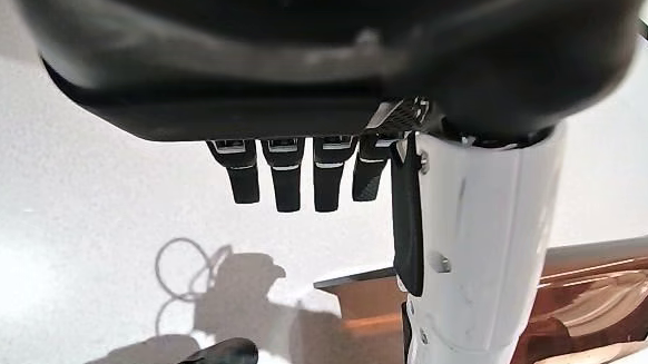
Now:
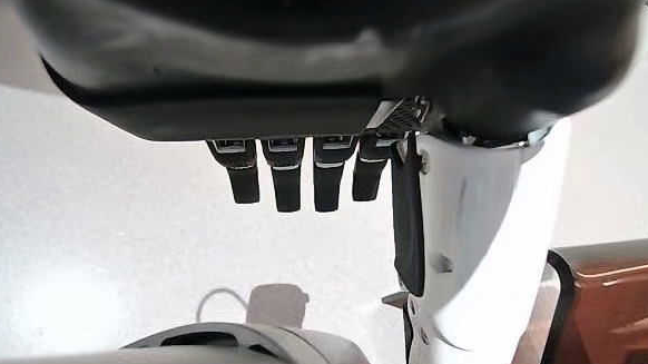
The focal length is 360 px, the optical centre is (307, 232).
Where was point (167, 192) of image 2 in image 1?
[87, 165]
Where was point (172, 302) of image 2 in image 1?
[89, 286]
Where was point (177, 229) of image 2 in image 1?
[98, 208]
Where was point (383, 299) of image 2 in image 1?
[315, 285]
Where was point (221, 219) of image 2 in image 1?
[148, 198]
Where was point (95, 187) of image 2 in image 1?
[0, 157]
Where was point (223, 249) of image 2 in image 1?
[149, 231]
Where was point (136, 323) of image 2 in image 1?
[48, 309]
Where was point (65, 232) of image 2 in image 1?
out of view
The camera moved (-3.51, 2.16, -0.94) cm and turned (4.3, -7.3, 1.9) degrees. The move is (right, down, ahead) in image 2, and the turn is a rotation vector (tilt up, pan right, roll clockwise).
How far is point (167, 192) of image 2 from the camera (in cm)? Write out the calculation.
Match in image 1: (87, 165)
Lens distortion: small
With the camera's turn undone = (87, 165) rotated by (-4.3, 7.3, -1.9) degrees = (146, 202)
Disparity in x = 146 - 167 = -21 px
Pixels from centre = 146 - 307 = -161 px
Depth = (focal length * move right - pixels from centre * move ahead) / disparity = (360 * (-3.51) - (-161) * (-0.94)) / (-21) = (-1263.6 - 151.34) / (-21) = -1414.94 / (-21) = 67.4 cm
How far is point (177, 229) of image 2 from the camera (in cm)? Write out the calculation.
Match in image 1: (98, 208)
Lens distortion: small
With the camera's turn undone = (98, 208) rotated by (-4.3, 7.3, -1.9) degrees = (155, 241)
Disparity in x = 155 - 177 = -22 px
Pixels from centre = 155 - 307 = -152 px
Depth = (focal length * move right - pixels from centre * move ahead) / disparity = (360 * (-3.51) - (-152) * (-0.94)) / (-22) = (-1263.6 - 142.88) / (-22) = -1406.48 / (-22) = 63.9 cm
